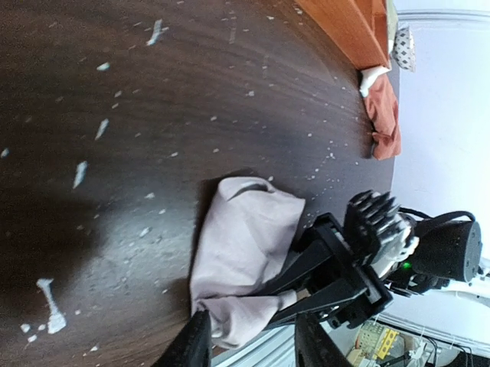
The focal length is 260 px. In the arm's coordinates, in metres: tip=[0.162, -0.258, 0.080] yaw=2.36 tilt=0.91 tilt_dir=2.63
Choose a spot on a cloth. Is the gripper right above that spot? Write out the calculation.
Cloth: at (253, 218)
Going straight down, the gripper lands at: (158, 265)
Error right in the image ≈ 0.075 m
Error up in the image ≈ 0.011 m
Image right, in the arm's axes = (cos(yaw), sin(yaw)) = (cos(2.36), sin(2.36)) = (-0.710, 0.704)
Image up, in the arm's axes = (-sin(yaw), cos(yaw)) = (-0.704, -0.710)
Move = error right * image right + error up * image up = 0.075 * (-0.710, 0.704) + 0.011 * (-0.704, -0.710) = (-0.061, 0.045) m
New position = tip + move = (0.162, -0.258) + (-0.061, 0.045) = (0.101, -0.213) m
Length of the move = sqrt((-0.061)^2 + 0.045^2) = 0.076 m
Lined up (within 0.02 m)? 0.076 >= 0.02, so no
